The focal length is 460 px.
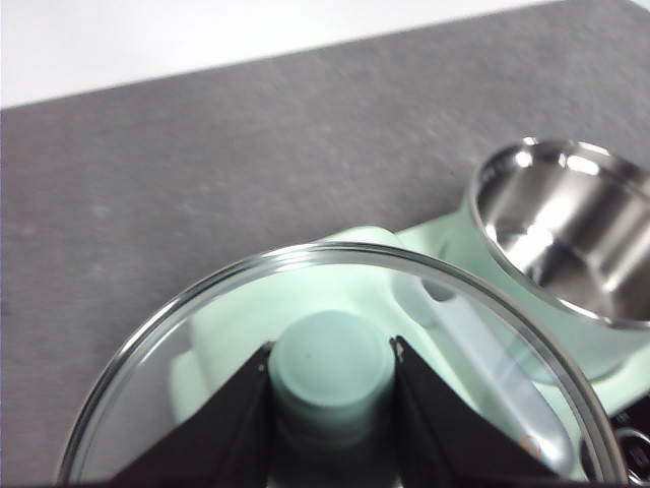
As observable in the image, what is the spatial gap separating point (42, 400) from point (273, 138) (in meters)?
0.344

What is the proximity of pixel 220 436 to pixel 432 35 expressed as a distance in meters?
0.747

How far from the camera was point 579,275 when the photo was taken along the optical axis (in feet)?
1.230

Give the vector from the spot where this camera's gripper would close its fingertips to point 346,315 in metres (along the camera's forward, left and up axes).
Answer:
(-0.027, -0.003, 0.010)

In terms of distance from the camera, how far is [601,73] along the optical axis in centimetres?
68.7

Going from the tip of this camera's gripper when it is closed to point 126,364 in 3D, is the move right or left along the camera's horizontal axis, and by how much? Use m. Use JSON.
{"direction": "left", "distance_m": 0.067}

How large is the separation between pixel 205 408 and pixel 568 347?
0.259 m

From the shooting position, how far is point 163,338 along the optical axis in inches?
6.26

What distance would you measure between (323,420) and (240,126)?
0.501 meters

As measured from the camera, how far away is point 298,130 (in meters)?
0.554

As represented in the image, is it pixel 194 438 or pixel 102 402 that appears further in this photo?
pixel 102 402

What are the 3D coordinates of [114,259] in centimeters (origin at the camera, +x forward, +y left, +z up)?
(42.0, 19.8, -1.4)

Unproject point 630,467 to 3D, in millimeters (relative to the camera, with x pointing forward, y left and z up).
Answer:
(275, -178, -133)

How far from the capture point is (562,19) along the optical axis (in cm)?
78.2

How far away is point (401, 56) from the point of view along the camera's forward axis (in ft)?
2.205

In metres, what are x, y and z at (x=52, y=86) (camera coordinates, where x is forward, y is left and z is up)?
(0.538, 0.326, 0.183)

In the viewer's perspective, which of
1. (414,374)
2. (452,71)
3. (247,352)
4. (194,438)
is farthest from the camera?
(452,71)

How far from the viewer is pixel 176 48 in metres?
0.570

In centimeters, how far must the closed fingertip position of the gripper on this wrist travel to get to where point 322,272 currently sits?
16.9

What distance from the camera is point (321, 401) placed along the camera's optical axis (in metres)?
0.090

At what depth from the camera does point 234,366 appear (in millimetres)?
258

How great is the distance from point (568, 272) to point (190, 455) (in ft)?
1.202

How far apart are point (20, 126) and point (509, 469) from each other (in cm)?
60.2

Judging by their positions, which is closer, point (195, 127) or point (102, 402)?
point (102, 402)

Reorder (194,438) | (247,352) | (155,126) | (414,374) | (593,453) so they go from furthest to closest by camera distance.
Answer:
(155,126)
(247,352)
(593,453)
(414,374)
(194,438)

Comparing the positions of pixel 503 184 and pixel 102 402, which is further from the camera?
pixel 503 184

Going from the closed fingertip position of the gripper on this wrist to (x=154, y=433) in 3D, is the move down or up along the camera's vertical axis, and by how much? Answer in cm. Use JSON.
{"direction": "down", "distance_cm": 5.8}
